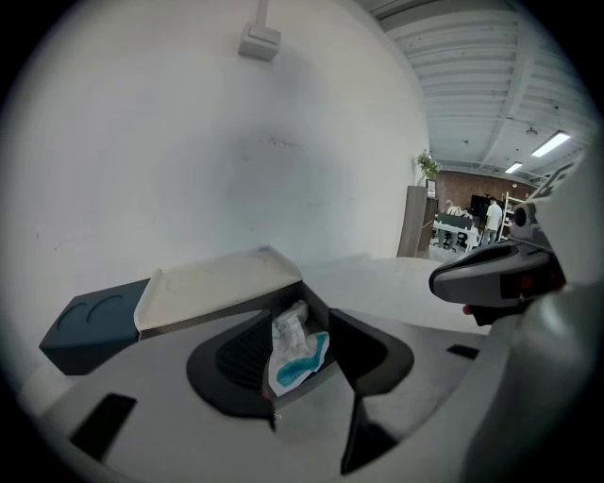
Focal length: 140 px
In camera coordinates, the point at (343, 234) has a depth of 49.0 centimetres.
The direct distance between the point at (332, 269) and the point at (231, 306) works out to 28.8 centimetres.
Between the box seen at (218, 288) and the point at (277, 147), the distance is 30.1 centimetres.
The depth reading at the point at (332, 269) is 39.1 centimetres.
